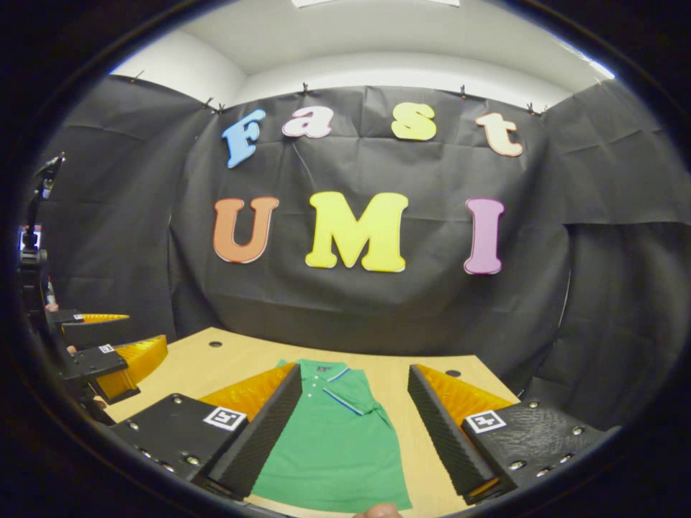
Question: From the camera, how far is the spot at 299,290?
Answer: Looks like 83.8 cm.

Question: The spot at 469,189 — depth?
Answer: Maybe 76.0 cm.

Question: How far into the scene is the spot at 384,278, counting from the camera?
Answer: Its depth is about 80.1 cm.

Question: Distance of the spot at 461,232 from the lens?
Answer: 75.5 cm.

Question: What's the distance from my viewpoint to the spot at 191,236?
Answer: Depth: 87.0 cm.

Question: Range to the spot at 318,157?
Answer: Around 85.2 cm.

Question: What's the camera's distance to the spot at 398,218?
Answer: Depth: 80.0 cm.

